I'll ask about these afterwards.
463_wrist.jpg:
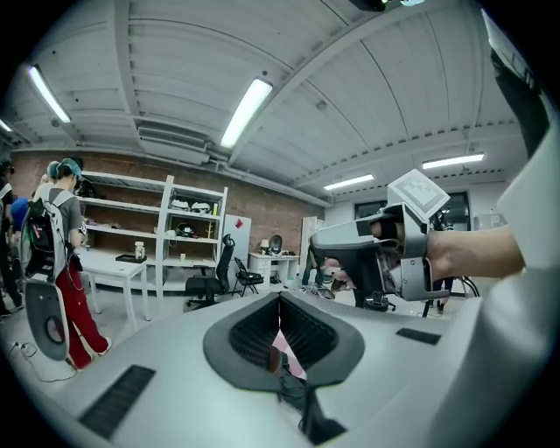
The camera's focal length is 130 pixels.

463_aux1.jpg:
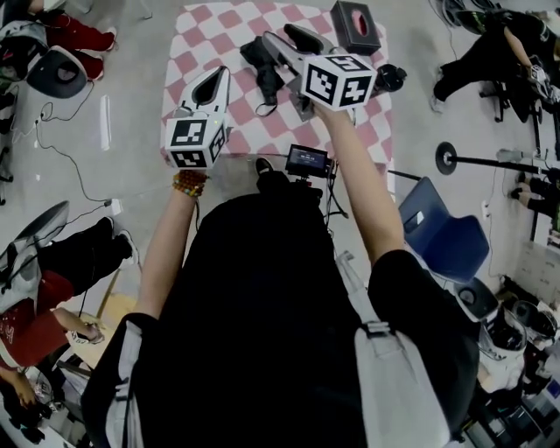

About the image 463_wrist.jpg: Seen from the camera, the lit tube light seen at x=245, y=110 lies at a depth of 1.22 m.
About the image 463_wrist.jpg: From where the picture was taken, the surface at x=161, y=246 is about 1.71 m away.
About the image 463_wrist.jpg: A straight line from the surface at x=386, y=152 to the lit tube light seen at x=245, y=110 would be 2.46 m long.
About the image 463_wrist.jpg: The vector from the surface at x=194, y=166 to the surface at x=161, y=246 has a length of 1.83 m.
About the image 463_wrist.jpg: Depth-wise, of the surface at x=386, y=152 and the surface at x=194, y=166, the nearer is the surface at x=386, y=152.
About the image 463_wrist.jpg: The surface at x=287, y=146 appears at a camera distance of 2.37 m.
